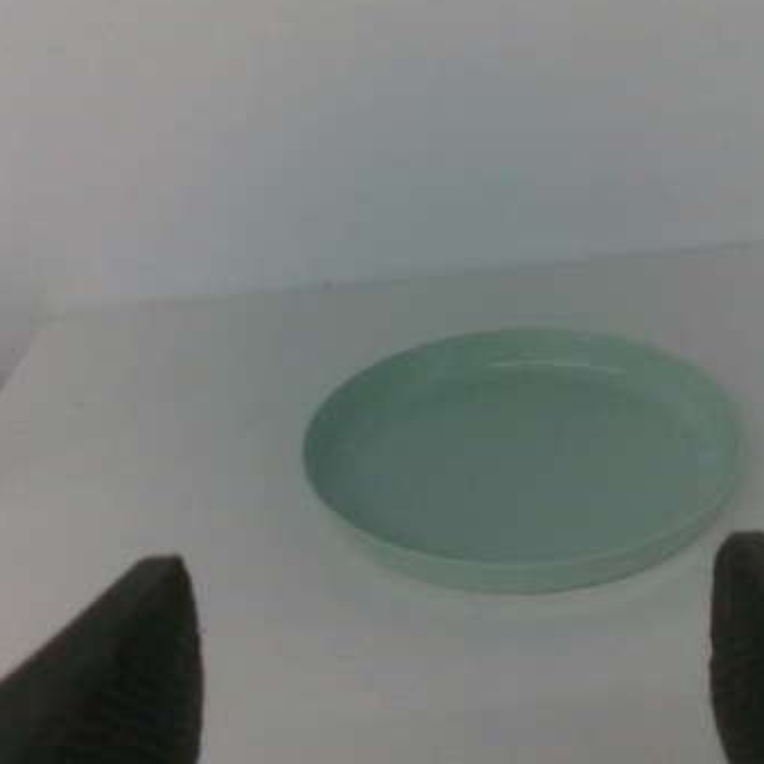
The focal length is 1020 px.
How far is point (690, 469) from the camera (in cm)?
43.8
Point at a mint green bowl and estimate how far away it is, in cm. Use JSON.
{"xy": [521, 455], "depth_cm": 46.2}
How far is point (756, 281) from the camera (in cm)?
62.1
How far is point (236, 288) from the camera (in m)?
0.66
